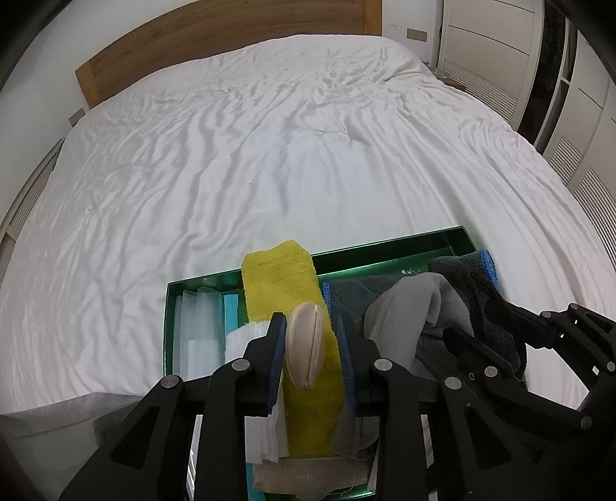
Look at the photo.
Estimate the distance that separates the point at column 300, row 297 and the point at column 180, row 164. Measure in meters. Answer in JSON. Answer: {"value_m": 0.312}
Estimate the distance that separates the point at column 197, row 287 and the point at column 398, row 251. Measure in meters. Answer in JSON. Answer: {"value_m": 0.188}
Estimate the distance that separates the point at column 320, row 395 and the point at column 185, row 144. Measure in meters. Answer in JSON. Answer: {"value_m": 0.446}
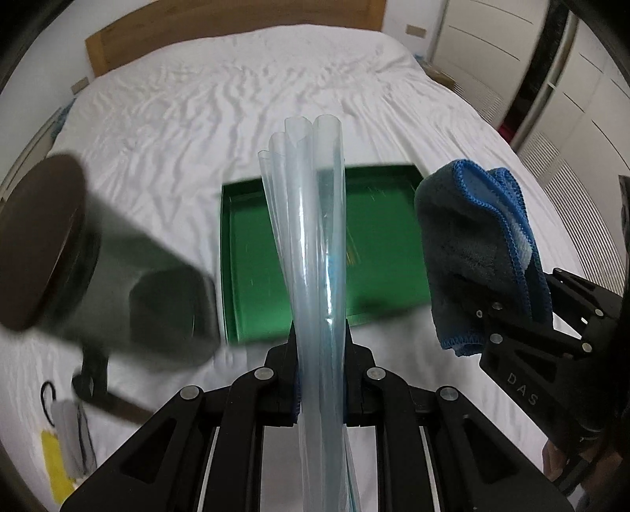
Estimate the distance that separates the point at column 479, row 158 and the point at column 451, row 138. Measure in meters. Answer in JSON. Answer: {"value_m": 0.079}
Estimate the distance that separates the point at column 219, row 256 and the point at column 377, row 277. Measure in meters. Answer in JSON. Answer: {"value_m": 0.188}
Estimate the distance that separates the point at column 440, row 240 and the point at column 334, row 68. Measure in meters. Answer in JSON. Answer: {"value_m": 0.784}
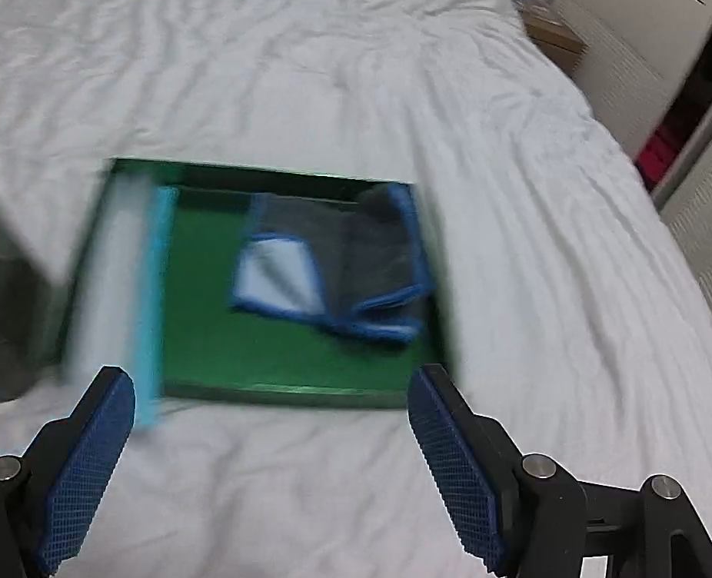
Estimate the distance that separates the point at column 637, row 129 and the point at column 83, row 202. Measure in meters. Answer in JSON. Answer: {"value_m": 1.651}
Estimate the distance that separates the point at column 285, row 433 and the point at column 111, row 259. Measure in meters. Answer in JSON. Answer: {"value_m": 0.195}
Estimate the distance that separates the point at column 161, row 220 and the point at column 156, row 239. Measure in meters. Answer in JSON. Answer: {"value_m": 0.028}
